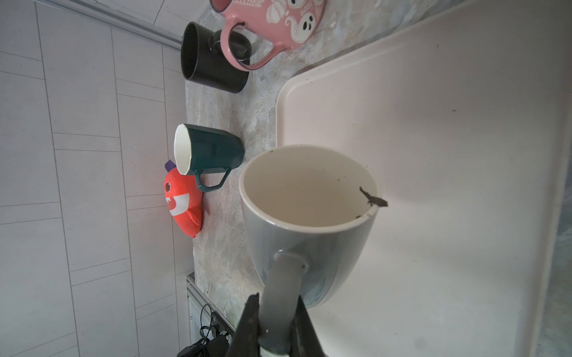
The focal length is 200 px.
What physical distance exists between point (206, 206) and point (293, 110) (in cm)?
38.0

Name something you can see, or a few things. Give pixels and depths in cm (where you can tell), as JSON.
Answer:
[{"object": "beige tray", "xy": [464, 123], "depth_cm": 17.0}, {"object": "grey mug", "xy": [309, 241]}]

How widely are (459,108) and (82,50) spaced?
2.577 ft

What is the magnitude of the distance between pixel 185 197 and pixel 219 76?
0.29 m

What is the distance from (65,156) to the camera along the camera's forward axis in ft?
1.68

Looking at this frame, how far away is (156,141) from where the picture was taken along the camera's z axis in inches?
25.14

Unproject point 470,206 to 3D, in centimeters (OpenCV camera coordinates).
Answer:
(16.5, 1.4, 17.1)

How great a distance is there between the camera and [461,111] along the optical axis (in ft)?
0.56

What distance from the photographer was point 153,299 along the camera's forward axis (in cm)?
66.8

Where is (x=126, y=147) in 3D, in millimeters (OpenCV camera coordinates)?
(-444, -117, 590)

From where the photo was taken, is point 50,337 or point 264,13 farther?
point 50,337

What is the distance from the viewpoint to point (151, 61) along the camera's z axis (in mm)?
609

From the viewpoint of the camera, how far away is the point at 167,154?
66.2 cm

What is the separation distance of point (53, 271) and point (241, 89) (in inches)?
25.31

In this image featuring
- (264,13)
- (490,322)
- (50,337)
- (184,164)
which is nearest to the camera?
(490,322)

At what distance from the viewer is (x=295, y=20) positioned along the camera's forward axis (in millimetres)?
240

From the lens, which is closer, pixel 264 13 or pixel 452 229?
pixel 452 229

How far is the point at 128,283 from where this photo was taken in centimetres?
62.0
